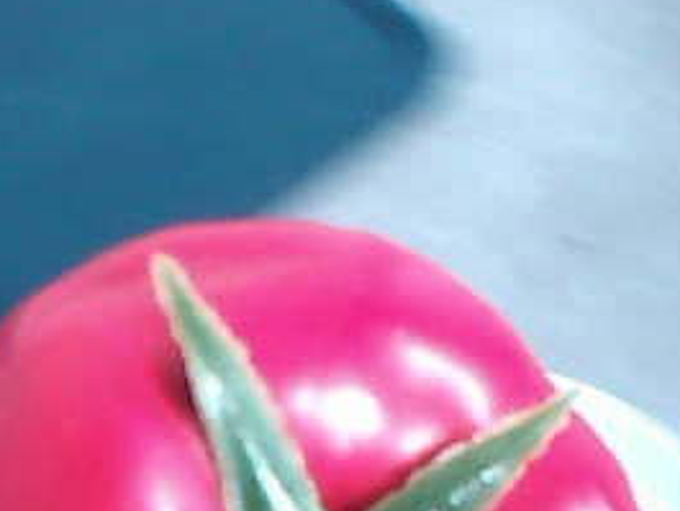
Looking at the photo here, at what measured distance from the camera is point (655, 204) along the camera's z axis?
43.3cm

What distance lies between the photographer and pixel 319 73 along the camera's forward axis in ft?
1.40

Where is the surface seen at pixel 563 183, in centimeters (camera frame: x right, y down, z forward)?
(8.1, -2.6, 42.7)

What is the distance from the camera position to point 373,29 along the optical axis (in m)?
0.44

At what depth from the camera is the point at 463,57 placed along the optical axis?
0.45 m

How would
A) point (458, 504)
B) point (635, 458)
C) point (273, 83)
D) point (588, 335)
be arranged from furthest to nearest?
point (273, 83) > point (588, 335) > point (635, 458) > point (458, 504)

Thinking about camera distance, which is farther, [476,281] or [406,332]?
[476,281]

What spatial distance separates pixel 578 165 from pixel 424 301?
0.33 meters

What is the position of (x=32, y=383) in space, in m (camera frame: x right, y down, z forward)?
(-0.030, 0.012, 0.111)

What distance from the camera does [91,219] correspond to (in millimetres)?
368

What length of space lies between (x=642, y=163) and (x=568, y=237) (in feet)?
0.17

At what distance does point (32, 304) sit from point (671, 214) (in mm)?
345

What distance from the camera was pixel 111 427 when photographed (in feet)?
0.34

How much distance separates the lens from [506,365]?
11.6 cm

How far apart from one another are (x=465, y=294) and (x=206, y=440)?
0.113ft

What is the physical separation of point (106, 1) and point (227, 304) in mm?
331

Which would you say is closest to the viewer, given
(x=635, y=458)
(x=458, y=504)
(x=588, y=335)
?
(x=458, y=504)

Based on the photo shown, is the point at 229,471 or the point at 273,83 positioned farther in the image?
the point at 273,83

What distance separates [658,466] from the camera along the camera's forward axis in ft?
1.16

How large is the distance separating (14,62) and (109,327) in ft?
1.00

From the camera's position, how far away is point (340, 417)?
10.9 cm

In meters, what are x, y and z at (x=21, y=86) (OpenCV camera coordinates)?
(-0.108, -0.058, 0.393)
